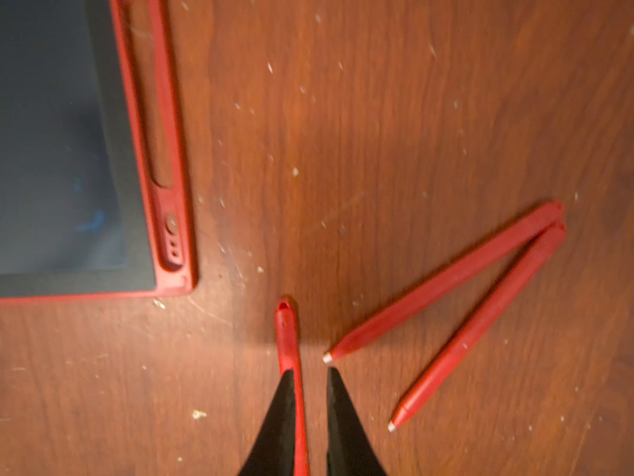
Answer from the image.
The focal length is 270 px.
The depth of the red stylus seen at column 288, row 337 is 4.6 inches.
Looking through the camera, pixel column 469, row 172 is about 4.3 inches away.
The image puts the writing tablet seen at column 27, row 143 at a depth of 3.8 inches.
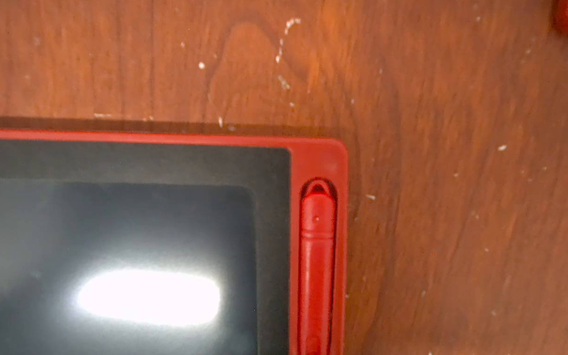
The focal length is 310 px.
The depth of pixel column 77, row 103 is 3.4 inches.
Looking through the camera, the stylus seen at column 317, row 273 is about 3.3 inches away.
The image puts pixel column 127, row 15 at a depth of 3.3 inches.
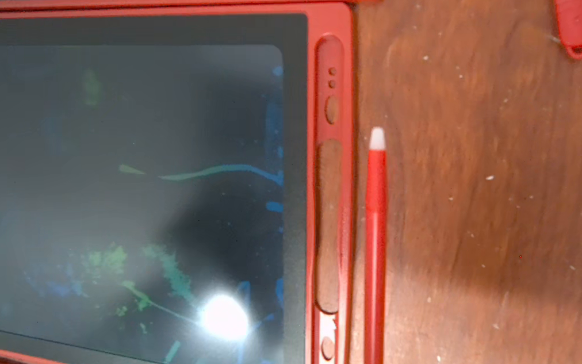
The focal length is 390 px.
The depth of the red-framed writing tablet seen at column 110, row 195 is 6.8 inches.
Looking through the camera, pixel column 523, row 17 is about 4.1 inches away.
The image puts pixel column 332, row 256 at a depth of 5.4 inches.
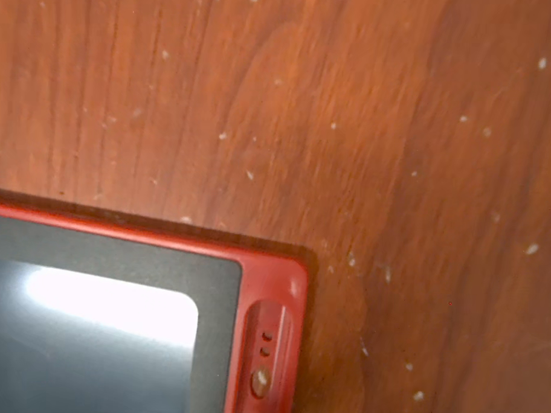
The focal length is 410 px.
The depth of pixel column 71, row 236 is 3.7 inches.
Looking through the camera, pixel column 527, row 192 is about 3.3 inches away.
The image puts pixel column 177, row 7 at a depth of 3.4 inches.
